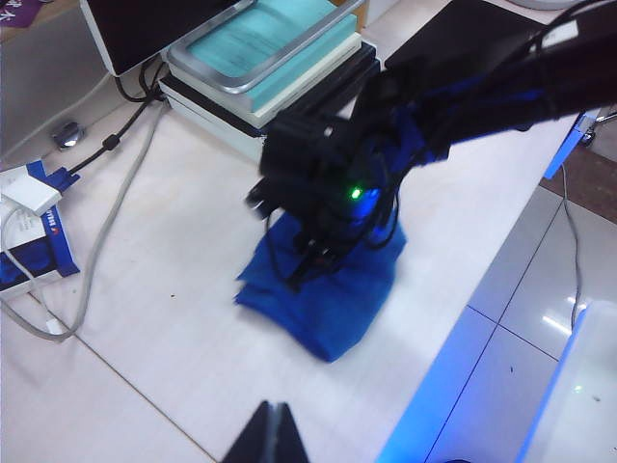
which is nearer, the point at (537,306) or the point at (193,36)

That would be the point at (193,36).

distance from camera to the point at (33,277) (cm)?

Its depth is about 50.8 cm.

camera to the point at (572,256) distance pls
Use cm.

146.8 cm, roughly.

Which of these two is further from the camera: the point at (126,251), the point at (486,43)?

the point at (486,43)

What depth would a depth sensor at the camera report for the point at (139,277) (cm)?

53.8 cm, roughly.

What is the true 3D distance from the point at (139,277) to the point at (572,256) (cm)?

141.7 cm or so.

